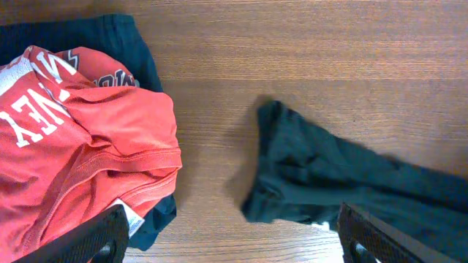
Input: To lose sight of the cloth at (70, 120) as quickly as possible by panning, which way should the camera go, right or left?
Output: right
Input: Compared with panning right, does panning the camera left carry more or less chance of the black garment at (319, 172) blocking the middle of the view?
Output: less
